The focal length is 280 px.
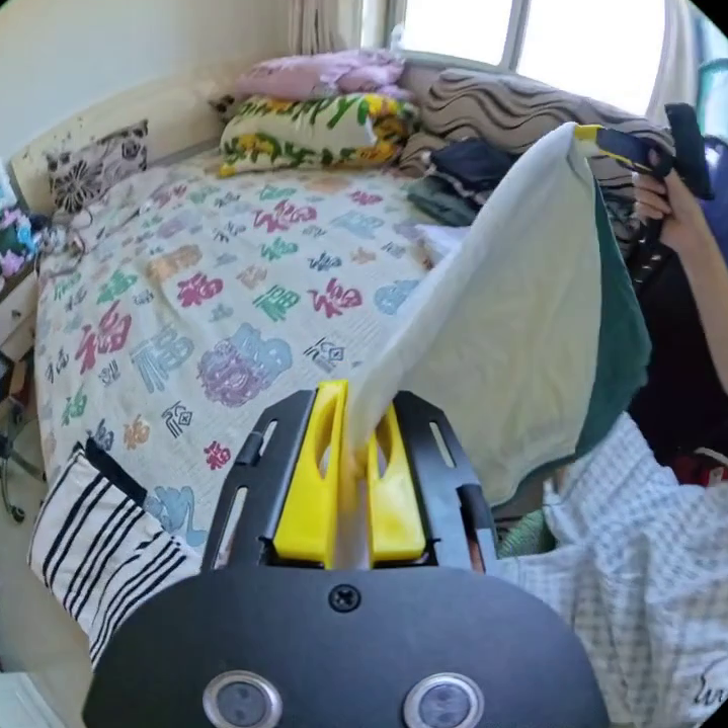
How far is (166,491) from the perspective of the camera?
1.659 feet

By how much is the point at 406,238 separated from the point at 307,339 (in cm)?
61.4

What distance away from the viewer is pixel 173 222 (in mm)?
1118

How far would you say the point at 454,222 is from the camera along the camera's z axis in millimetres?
1117

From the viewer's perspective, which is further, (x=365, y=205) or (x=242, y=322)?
(x=365, y=205)

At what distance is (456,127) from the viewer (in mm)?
1199

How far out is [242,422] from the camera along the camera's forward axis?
2.006ft

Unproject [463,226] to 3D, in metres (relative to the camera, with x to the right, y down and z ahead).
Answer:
(0.425, -0.585, 1.098)

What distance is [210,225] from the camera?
107.7 centimetres

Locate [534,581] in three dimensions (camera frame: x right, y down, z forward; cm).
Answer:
(31.3, 38.6, 37.0)

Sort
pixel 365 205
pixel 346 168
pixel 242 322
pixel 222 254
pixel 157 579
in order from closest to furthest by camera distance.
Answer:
pixel 157 579, pixel 242 322, pixel 222 254, pixel 365 205, pixel 346 168

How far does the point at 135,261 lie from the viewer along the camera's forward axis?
3.115 ft

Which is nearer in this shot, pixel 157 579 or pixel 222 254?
pixel 157 579

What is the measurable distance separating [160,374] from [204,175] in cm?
155.9

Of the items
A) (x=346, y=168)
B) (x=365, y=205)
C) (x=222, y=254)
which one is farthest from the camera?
(x=346, y=168)

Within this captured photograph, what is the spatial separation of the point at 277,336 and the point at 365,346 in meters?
0.237

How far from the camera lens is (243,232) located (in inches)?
40.65

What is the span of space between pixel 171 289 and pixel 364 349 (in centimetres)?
71.6

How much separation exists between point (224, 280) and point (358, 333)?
0.505m

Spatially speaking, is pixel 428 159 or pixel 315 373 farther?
pixel 428 159

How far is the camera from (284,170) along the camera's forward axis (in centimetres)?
144.9

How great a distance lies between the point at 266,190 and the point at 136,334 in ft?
3.240

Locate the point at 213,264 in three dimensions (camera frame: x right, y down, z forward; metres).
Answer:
(-0.546, -0.367, 0.917)
